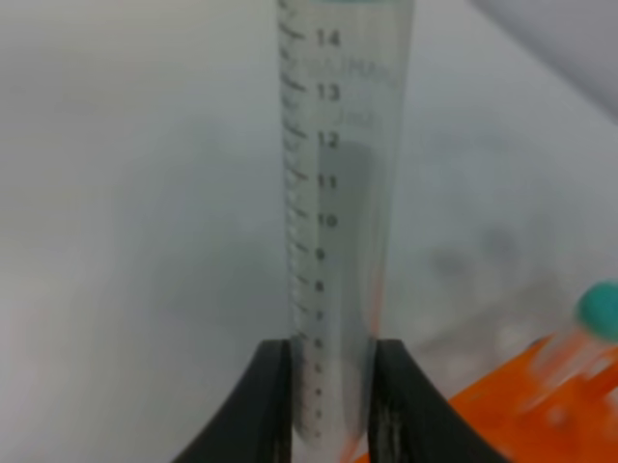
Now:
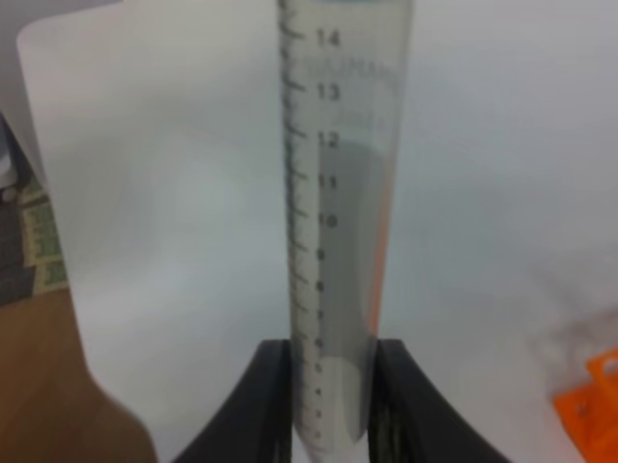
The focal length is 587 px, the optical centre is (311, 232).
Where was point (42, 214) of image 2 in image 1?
out of view
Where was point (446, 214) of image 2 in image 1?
[173, 254]
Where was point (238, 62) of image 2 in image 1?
out of view
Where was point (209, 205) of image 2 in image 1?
out of view
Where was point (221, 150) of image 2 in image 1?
out of view
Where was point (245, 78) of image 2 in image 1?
out of view
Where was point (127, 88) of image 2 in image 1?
out of view
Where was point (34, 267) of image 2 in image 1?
out of view
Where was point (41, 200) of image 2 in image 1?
out of view
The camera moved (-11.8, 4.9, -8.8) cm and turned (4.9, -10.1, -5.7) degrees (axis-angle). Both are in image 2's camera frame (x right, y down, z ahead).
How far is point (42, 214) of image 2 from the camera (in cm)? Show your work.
Match in image 1: out of view, so can't triangulate
Depth ~ 122.8 cm
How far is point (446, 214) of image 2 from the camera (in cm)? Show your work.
Match in image 1: (173, 254)
Lens distortion: small
With the camera's turn undone = (173, 254) rotated by (-4.9, 10.1, 5.7) degrees = (274, 295)
Shift in x = 274 - 446 = -172 px
Pixels from centre = 274 - 311 = -37 px
Depth = (focal length * move right - pixels from centre * move ahead) / shift = (587 * (-11.8) - (-37) * (-8.8)) / (-172) = (-6926.6 - 325.6) / (-172) = -7252.2 / (-172) = 42.2 cm
